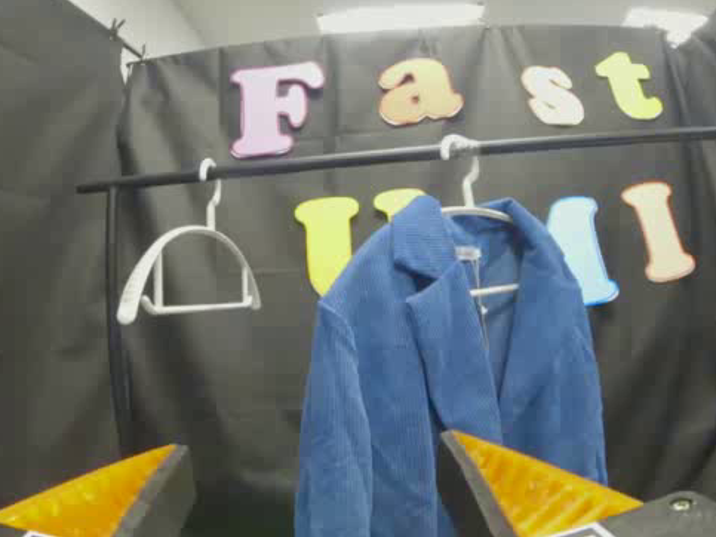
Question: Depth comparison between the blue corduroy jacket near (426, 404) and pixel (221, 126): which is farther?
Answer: pixel (221, 126)

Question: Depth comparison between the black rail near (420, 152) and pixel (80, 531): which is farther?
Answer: black rail near (420, 152)

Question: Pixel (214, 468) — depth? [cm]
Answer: 104.1

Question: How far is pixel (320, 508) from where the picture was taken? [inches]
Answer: 15.5

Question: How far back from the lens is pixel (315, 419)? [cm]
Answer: 39.7

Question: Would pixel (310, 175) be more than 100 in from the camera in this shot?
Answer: no

